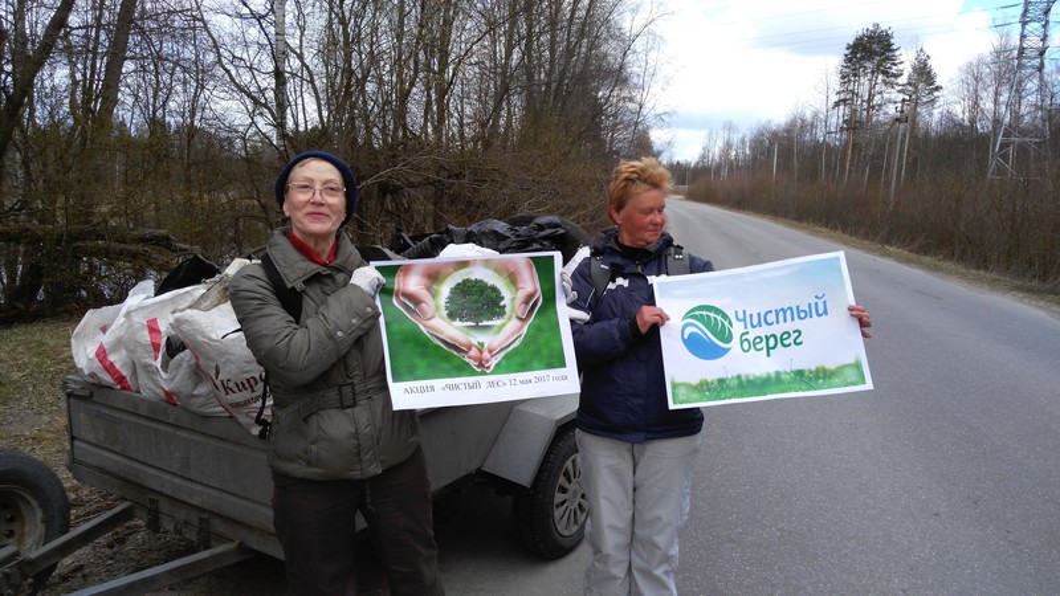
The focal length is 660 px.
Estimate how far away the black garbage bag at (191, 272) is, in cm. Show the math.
Endpoints: (154, 295), (217, 266)
Actual size ≈ 33.9 cm
Apparent size = √((217 − 154)² + (295 − 266)²) = 69 px
Depth = focal length × actual size ÷ apparent size = 660 × 33.9 ÷ 69 = 324.3 cm
